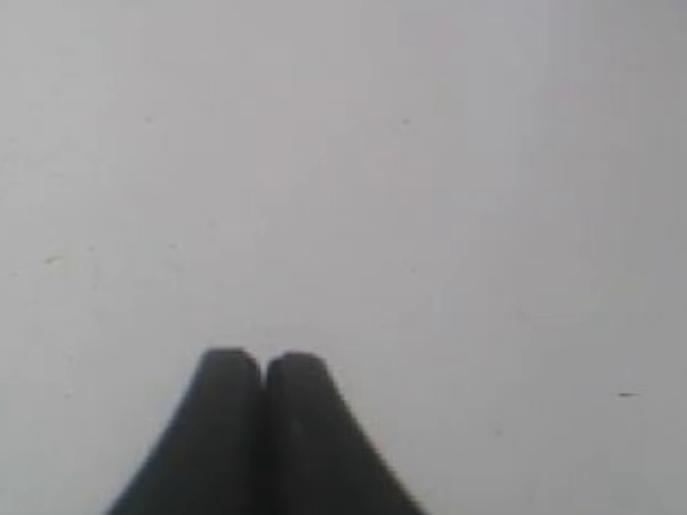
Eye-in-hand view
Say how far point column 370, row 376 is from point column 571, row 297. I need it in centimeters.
~7.7 cm.
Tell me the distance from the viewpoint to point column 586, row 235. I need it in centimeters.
~39.2 cm.
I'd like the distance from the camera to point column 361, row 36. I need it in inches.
~18.9 in.
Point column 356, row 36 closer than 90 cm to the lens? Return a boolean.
True
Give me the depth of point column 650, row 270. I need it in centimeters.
~38.1 cm.
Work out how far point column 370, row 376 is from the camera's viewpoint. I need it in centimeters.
~33.6 cm.
